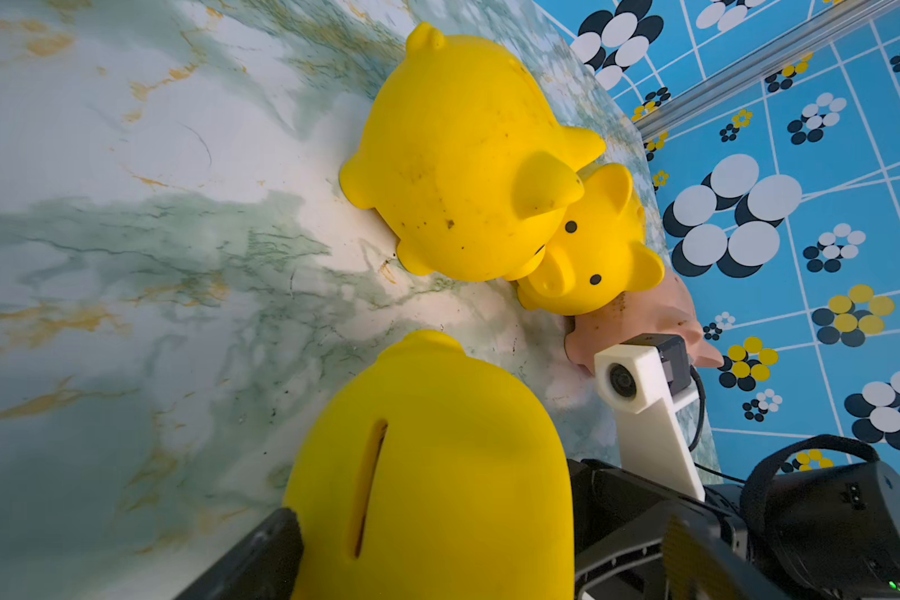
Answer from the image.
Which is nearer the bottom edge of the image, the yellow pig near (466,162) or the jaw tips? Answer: The jaw tips.
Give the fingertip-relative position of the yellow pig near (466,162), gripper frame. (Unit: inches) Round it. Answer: Left by 0 in / up by 3 in / forward by 4 in.
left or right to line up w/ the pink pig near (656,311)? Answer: Right.
